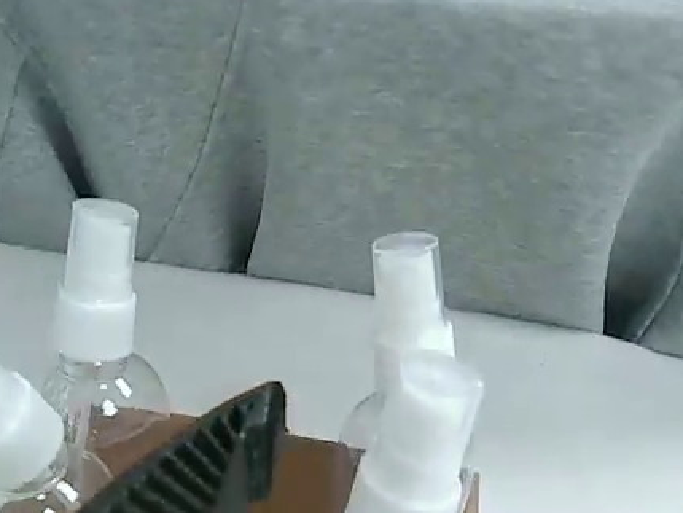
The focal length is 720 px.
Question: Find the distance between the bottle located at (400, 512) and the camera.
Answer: Approx. 14.7 cm.

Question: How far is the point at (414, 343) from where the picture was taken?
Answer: Approx. 19.9 cm.

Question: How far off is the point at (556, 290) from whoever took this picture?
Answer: Approx. 42.8 cm.

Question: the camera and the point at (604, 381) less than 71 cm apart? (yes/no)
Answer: Yes.

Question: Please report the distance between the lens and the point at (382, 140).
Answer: Approx. 40.5 cm.

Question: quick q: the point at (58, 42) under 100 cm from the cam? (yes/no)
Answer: Yes.

